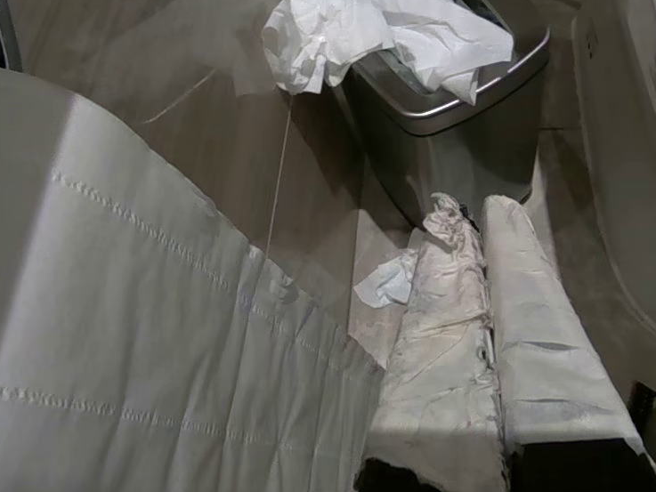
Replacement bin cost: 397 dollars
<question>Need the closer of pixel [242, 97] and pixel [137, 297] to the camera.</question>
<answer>pixel [137, 297]</answer>
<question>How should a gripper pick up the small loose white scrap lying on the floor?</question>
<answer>Pinch it gently to avoid tearing.</answer>
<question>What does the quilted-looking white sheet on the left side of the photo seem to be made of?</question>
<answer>It seems to be made of soft paper or fabric with embossed or stitched lines.</answer>
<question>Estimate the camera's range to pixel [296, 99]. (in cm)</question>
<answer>Looks like 55.6 centimetres.</answer>
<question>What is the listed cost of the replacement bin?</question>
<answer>397 dollars</answer>
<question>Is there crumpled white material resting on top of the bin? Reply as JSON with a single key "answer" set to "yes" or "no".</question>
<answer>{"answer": "yes"}</answer>
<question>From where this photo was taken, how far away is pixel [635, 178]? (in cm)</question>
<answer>That's 57.5 centimetres.</answer>
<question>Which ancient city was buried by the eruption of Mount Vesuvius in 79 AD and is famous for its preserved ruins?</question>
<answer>Pompeii</answer>
